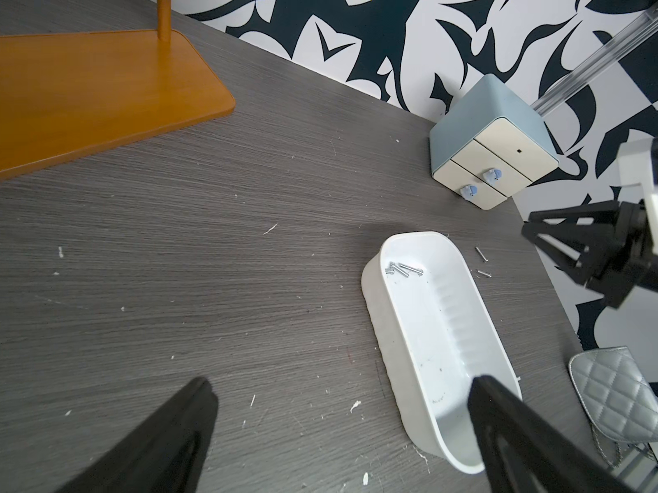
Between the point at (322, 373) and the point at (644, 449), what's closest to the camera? the point at (322, 373)
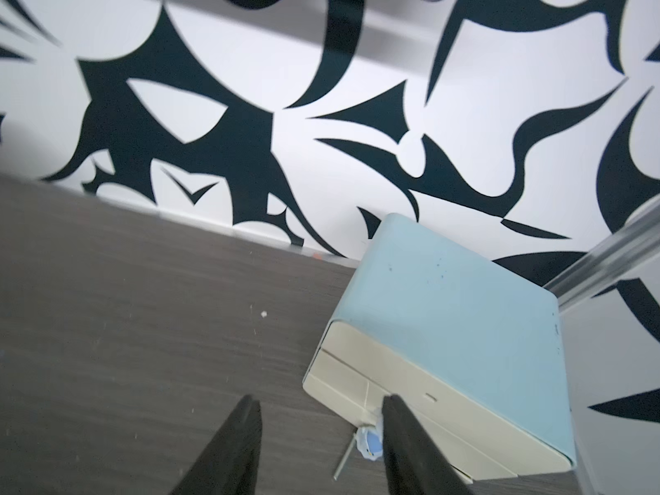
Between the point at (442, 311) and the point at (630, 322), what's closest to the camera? the point at (442, 311)
